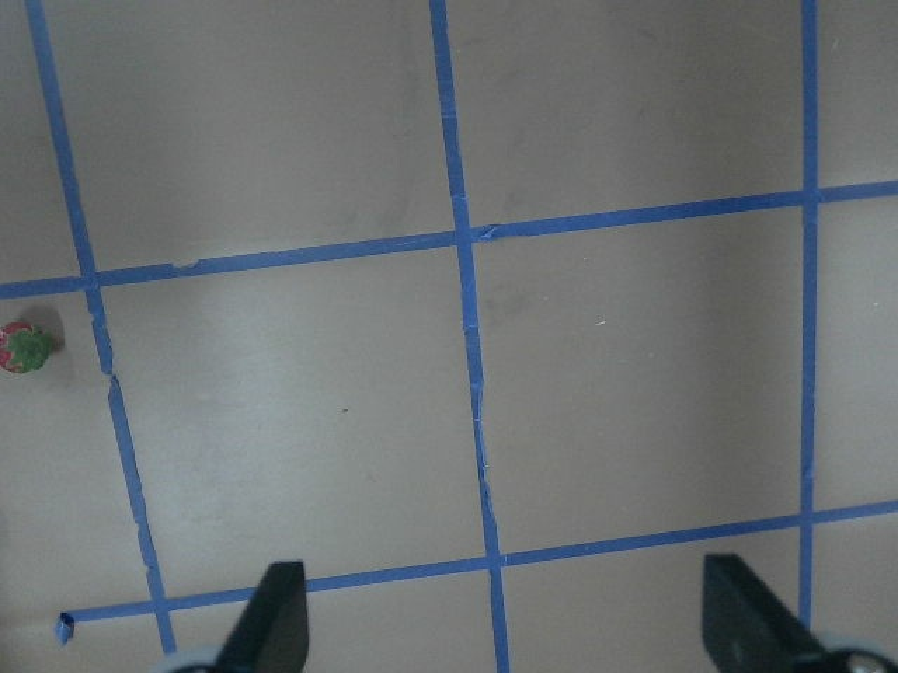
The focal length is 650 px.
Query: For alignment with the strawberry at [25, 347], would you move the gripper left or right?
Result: left
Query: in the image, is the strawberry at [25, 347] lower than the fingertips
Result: no
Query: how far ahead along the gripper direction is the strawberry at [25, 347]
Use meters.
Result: 0.244 meters
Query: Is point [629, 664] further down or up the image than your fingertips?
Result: down
